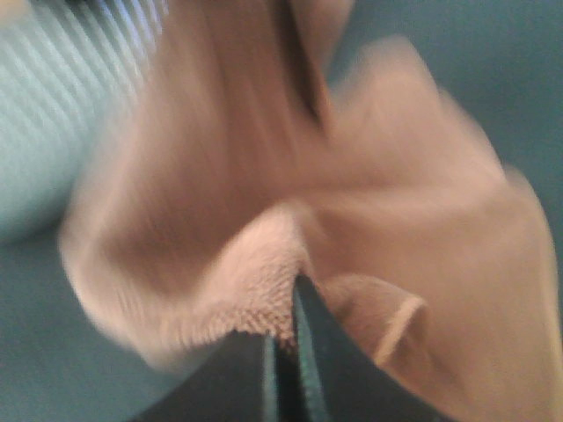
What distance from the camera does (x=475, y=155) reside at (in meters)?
0.337

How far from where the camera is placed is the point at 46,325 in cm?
31.2

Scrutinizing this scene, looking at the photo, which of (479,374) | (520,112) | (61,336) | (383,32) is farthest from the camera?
(383,32)

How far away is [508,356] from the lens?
0.259 metres

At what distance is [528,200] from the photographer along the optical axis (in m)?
0.313

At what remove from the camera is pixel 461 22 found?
0.429 meters

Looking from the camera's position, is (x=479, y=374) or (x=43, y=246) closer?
(x=479, y=374)

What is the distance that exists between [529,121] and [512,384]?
0.679ft

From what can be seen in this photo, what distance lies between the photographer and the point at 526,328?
26.7 centimetres

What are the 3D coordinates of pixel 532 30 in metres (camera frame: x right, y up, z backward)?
(0.232, 0.153, -0.411)

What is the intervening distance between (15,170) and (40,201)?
0.141ft

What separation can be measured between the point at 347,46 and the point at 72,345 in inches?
13.49

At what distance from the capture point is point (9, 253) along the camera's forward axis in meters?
0.348

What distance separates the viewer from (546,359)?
25.8 centimetres

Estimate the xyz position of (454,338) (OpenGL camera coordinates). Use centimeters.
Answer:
(10.3, -8.6, -26.6)

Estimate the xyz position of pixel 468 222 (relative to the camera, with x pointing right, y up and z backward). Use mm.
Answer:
(127, -18, -302)

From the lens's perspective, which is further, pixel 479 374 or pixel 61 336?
pixel 61 336

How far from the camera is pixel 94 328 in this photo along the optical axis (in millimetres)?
306

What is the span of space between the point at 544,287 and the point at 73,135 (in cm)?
34.2

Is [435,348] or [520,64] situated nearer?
[435,348]

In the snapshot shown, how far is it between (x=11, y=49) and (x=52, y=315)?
18.0cm

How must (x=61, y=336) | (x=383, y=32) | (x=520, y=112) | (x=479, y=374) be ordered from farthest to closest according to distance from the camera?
(x=383, y=32) > (x=520, y=112) > (x=61, y=336) > (x=479, y=374)

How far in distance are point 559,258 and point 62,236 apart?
14.15 inches
